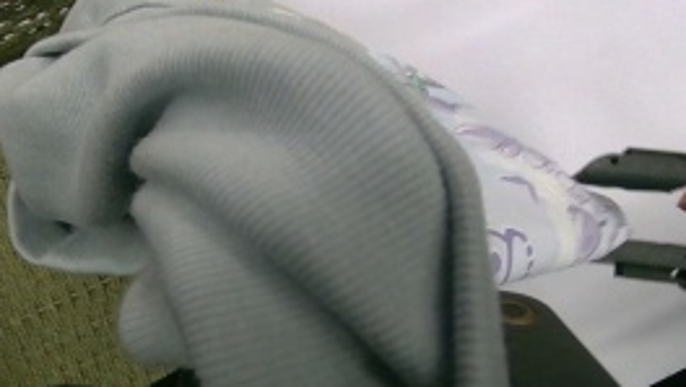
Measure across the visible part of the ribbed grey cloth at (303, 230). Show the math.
Real span ≈ 4.1 cm
Edge pixels: (186, 364), (415, 102)
Span in pixels = √((415 − 186)² + (364 − 102)²) = 348 px
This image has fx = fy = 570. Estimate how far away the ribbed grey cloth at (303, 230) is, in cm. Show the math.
Distance from the camera = focal length × real span / span in pixels = 570 × 4.1 / 348 = 6.7 cm
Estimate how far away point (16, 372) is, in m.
0.383
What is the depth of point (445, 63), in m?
0.428
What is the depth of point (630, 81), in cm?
43.2
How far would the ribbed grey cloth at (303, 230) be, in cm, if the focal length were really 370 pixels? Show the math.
Distance from the camera = focal length × real span / span in pixels = 370 × 4.1 / 348 = 4.4 cm
